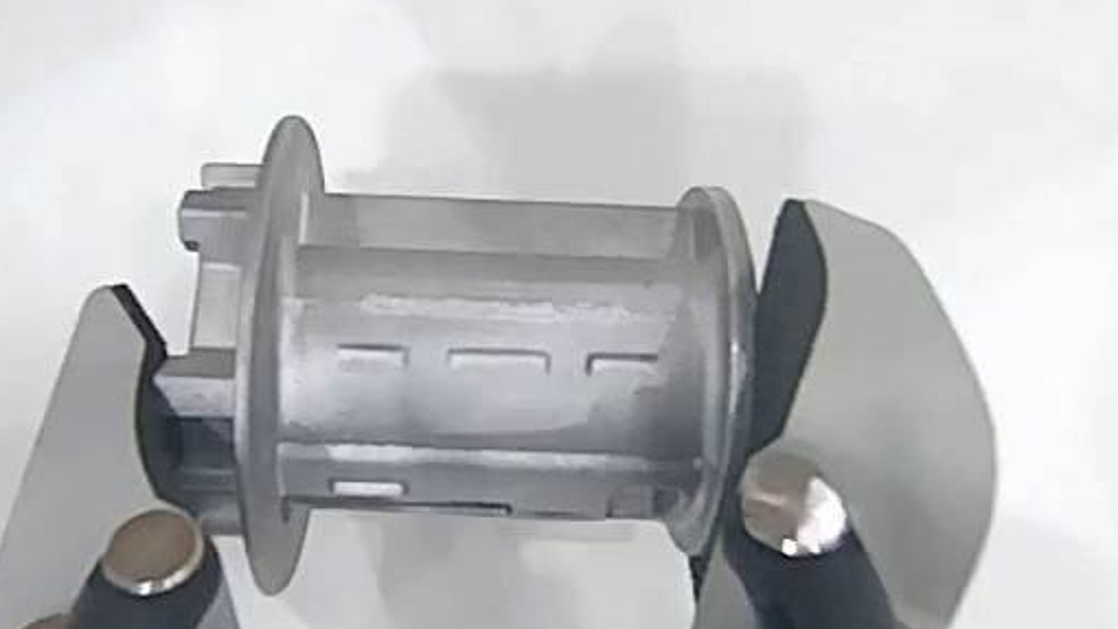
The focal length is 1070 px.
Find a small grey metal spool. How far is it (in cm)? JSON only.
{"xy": [384, 353], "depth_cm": 10.3}
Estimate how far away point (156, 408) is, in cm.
10.7
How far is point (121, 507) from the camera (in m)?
0.094
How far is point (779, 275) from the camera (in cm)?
10.6
